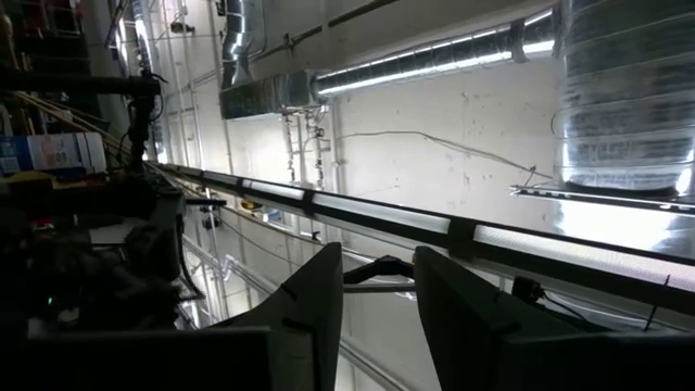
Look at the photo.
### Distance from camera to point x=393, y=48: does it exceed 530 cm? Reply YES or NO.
NO.

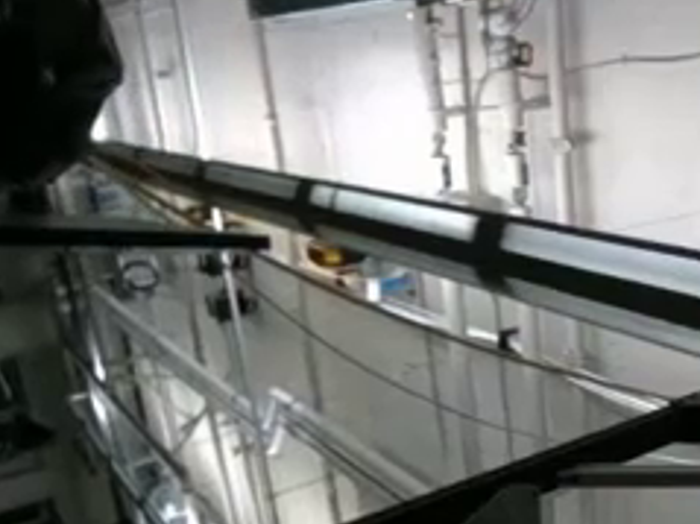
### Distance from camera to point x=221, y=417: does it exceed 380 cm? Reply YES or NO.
YES.

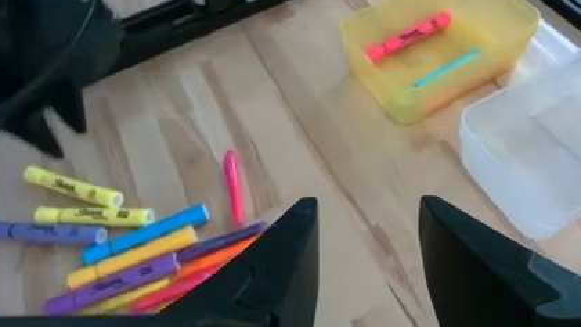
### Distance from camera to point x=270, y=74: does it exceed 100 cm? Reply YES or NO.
NO.

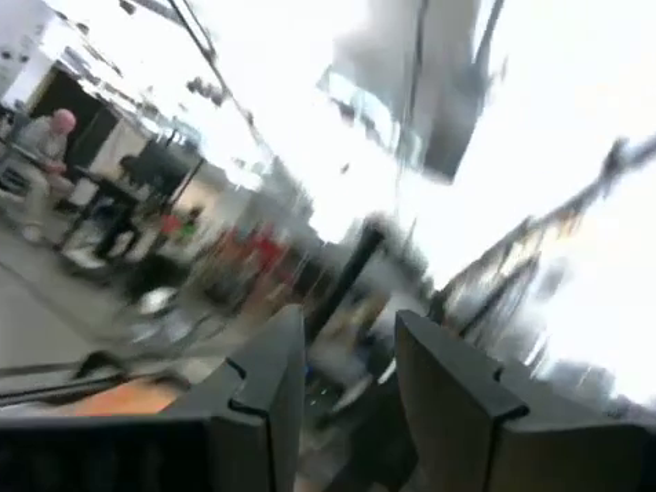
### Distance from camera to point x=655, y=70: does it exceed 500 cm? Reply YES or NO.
NO.

